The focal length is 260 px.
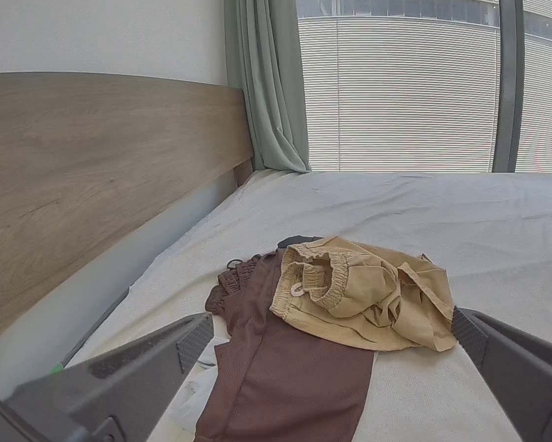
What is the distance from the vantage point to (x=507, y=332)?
5.8cm

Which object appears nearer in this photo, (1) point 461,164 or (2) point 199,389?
(2) point 199,389

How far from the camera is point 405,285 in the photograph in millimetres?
440

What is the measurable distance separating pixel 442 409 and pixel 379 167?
138.4 centimetres

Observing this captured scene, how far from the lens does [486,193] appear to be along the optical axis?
0.90 meters

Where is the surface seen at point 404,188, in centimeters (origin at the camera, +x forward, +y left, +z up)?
(105.7, -58.0, 13.9)

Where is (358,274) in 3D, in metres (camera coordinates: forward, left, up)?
(0.398, -0.130, -0.089)

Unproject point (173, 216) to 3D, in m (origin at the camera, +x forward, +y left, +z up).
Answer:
(0.844, 0.339, 0.012)

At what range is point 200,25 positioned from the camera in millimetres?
937

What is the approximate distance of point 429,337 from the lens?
339mm

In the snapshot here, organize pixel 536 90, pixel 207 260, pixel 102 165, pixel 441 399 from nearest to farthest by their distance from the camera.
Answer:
pixel 441 399
pixel 102 165
pixel 207 260
pixel 536 90

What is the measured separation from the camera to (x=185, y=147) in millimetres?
864

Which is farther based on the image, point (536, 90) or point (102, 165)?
point (536, 90)

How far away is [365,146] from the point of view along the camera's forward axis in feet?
4.63

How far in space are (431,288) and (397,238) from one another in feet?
0.88

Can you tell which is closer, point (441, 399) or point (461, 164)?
point (441, 399)

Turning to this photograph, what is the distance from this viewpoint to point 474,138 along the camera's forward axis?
1.25 meters

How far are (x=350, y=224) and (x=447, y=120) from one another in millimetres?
1106

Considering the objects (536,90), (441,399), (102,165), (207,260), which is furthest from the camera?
(536,90)

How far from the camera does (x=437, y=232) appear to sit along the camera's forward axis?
673 millimetres

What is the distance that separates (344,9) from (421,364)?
5.360 ft

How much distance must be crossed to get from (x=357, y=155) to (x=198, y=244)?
1093 millimetres

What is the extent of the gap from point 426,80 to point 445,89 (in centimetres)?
13.8
